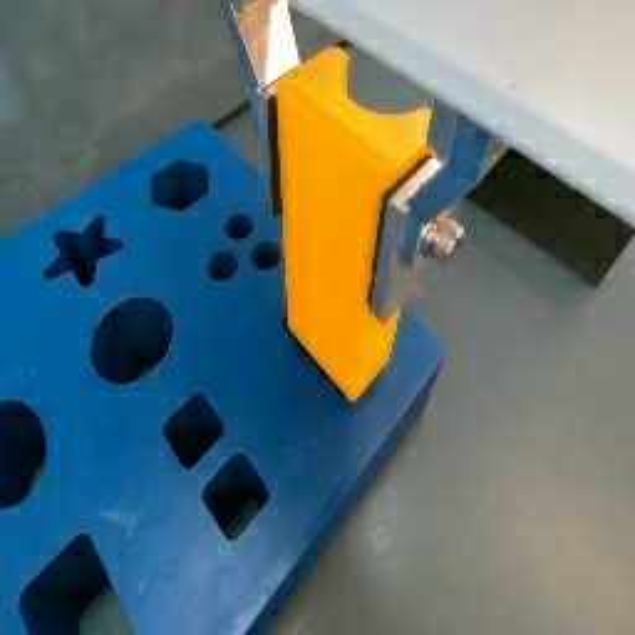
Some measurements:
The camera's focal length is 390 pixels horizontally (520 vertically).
- What is the distance between the camera and the surface at 43,244, in inches? Tell me briefly.
- Depth: 9.4 inches.
- Nearer to camera: the surface at 336,224, or the surface at 603,360? Tell me briefly.
- The surface at 336,224, by the look of it.
- From the camera, how far is the surface at 279,326, in inches? Answer in a sentence.
- It's 8.4 inches away.
- Say which is nearer to the lens: the surface at 569,73 or the surface at 316,28. Answer in a sentence.
- The closer one is the surface at 569,73.
